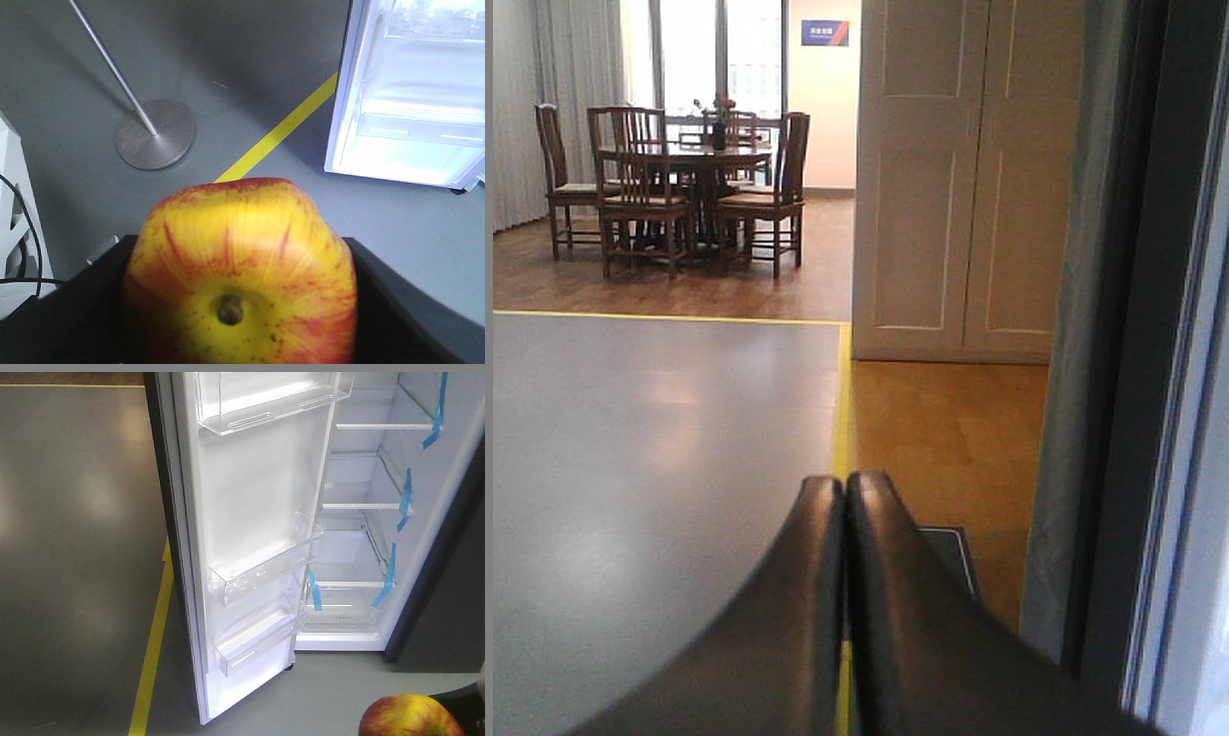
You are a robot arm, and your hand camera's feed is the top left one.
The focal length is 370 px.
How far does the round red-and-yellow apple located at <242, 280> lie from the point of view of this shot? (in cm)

approx. 8.9 centimeters

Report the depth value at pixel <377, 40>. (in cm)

approx. 60.3 centimeters

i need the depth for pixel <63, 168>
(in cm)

approx. 130.4 centimeters

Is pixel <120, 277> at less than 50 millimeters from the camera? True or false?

false

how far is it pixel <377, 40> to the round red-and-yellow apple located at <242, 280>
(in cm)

approx. 60.1 centimeters

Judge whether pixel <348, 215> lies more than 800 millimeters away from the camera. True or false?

true

